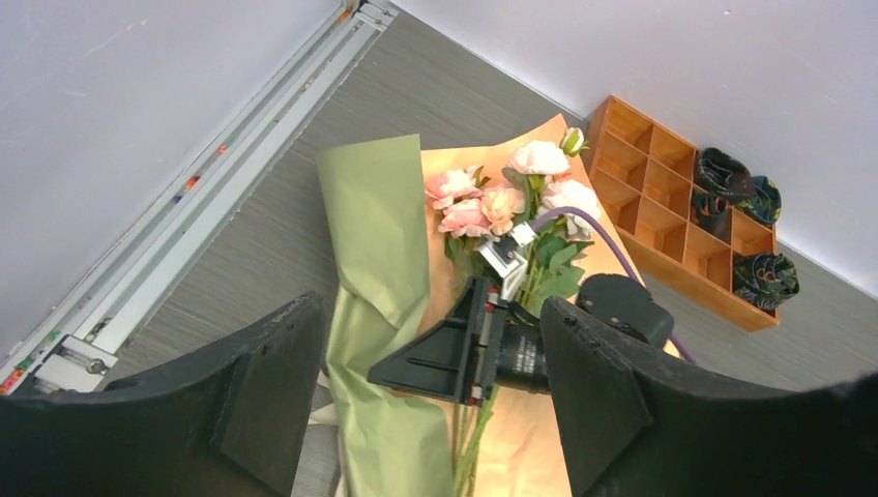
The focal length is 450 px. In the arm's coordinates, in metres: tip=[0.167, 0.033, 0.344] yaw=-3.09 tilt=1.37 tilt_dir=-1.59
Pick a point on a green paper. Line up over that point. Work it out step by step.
Green paper: pixel (394, 430)
Where the gripper would land: (315, 421)
Offset right in the image: about 0.069 m
Offset up in the image: about -0.009 m
Image right, in the arm's axes = (cos(yaw), sin(yaw)) = (cos(-3.09), sin(-3.09)) = (-0.999, -0.052)
Image up, in the arm's axes = (-sin(yaw), cos(yaw)) = (0.052, -0.999)
Move = offset right * image right + offset up * image up = 0.069 * (-0.999, -0.052) + (-0.009) * (0.052, -0.999) = (-0.069, 0.005) m
Target = tip + move = (0.167, 0.033) + (-0.069, 0.005) = (0.098, 0.038) m
Length of the move = sqrt((-0.069)^2 + 0.005^2) = 0.069 m
Lined up to begin with (within 0.02 m)? 0.069 >= 0.02, so no
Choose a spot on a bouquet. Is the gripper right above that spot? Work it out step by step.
Bouquet: pixel (470, 209)
Where the gripper would land: (315, 421)
Offset right in the image: about 0.138 m
Offset up in the image: about 0.227 m
Image right, in the arm's axes = (cos(yaw), sin(yaw)) = (cos(-3.09), sin(-3.09)) = (-0.999, -0.052)
Image up, in the arm's axes = (-sin(yaw), cos(yaw)) = (0.052, -0.999)
Move = offset right * image right + offset up * image up = 0.138 * (-0.999, -0.052) + 0.227 * (0.052, -0.999) = (-0.126, -0.234) m
Target = tip + move = (0.167, 0.033) + (-0.126, -0.234) = (0.041, -0.201) m
Length of the move = sqrt((-0.126)^2 + (-0.234)^2) = 0.266 m
Lined up (within 0.02 m)? 0.266 >= 0.02, so no
